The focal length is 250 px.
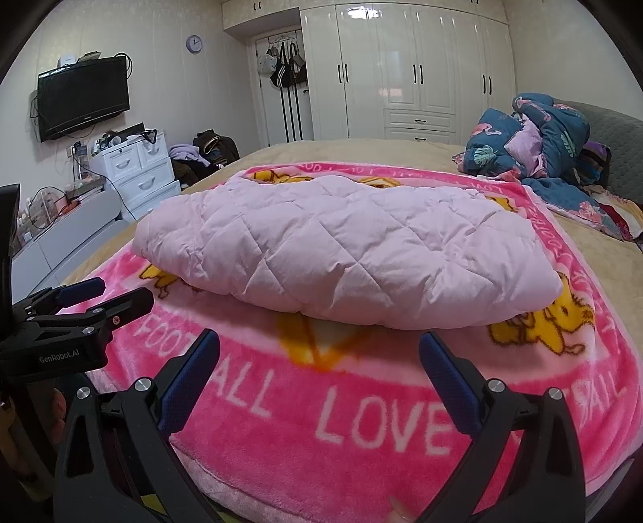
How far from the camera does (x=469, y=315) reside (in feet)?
0.628

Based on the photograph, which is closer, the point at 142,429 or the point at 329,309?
the point at 142,429

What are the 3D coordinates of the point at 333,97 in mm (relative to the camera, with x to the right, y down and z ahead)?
(146, -1817, 2259)

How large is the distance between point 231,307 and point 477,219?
0.329 metres

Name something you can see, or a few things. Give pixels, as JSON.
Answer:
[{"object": "wall TV", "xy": [82, 97]}]

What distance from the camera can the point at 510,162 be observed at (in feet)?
2.209

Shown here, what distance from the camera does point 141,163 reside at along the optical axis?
1.219m

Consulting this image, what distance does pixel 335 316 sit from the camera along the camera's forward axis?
24.4cm

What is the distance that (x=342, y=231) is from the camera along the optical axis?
0.827ft

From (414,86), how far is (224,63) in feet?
7.445

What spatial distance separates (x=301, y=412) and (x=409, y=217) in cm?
23.2

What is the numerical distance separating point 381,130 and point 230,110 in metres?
1.859

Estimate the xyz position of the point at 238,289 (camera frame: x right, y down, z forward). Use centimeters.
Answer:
(-9.3, 2.9, 27.1)

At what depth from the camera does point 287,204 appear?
12.27 inches

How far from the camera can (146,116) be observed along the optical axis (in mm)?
1407

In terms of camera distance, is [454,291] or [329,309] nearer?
[454,291]

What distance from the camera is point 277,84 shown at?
267.9 cm

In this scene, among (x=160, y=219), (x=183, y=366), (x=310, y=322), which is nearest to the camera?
(x=183, y=366)
